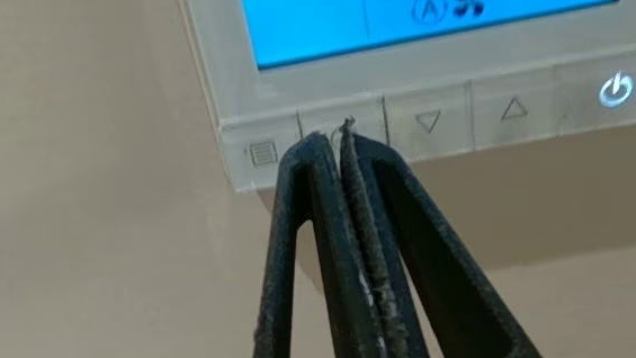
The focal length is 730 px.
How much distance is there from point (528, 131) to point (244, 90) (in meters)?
0.05

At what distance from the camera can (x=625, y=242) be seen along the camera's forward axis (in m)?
0.18

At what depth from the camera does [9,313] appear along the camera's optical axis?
0.18 meters

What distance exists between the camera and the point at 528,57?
0.14 metres

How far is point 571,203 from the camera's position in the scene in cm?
17.3

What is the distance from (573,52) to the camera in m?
0.14

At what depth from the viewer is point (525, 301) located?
0.611 feet

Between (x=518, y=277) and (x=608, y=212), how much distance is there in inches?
1.01

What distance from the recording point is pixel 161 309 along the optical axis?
181 mm

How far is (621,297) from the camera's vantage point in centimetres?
18.8

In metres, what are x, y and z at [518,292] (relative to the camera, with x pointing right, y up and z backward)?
(0.049, -0.028, -0.185)

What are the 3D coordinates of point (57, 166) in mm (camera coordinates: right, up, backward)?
(-59, 3, -159)

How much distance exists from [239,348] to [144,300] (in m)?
0.03

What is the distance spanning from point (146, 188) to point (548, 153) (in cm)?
9.0

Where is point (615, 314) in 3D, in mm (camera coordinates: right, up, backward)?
(75, -35, -191)

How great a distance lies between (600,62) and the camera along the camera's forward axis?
5.38 inches

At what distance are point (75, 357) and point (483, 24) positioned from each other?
0.13m

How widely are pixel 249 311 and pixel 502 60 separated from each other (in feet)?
0.29
